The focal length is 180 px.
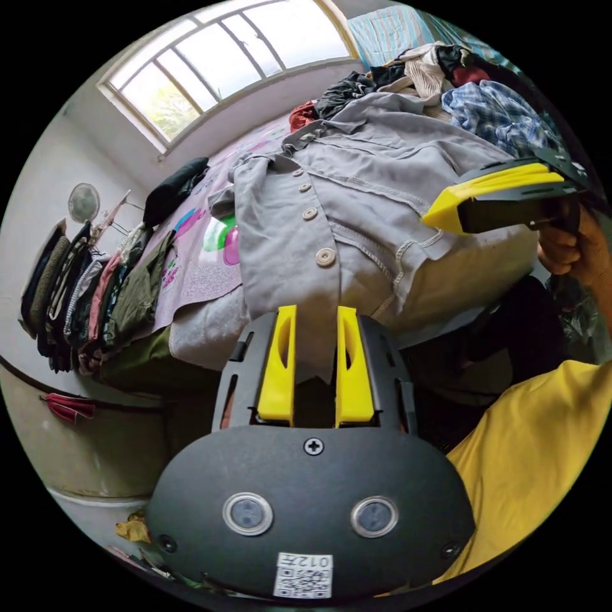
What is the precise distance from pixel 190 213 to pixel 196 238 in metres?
0.343

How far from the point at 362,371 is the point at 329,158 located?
485 mm

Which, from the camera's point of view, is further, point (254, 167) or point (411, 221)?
point (254, 167)

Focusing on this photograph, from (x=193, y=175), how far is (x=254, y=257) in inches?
48.59

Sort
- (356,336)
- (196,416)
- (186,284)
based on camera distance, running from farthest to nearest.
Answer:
(196,416)
(186,284)
(356,336)

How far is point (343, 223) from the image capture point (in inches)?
8.80

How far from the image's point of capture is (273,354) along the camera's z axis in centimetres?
8.6

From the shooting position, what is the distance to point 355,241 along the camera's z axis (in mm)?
205

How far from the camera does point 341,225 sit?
224 mm

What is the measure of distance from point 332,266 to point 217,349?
0.223 metres

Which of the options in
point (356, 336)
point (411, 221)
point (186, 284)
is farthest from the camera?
point (186, 284)

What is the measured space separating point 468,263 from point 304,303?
21.6cm

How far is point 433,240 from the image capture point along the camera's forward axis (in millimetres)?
171

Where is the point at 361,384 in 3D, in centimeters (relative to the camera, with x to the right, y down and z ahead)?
(2.3, 3.2, 7.3)

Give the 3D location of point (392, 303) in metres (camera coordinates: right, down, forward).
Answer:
(0.099, -0.011, 0.203)

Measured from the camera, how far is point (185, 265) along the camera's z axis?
37.0cm

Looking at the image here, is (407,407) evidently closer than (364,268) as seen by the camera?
Yes

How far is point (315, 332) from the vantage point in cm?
20.7

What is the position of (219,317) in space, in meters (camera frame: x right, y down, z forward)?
(-0.138, 0.009, 0.255)

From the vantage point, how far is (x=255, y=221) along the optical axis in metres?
0.271

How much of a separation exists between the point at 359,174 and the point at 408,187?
10.4 centimetres

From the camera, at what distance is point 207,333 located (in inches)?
10.22
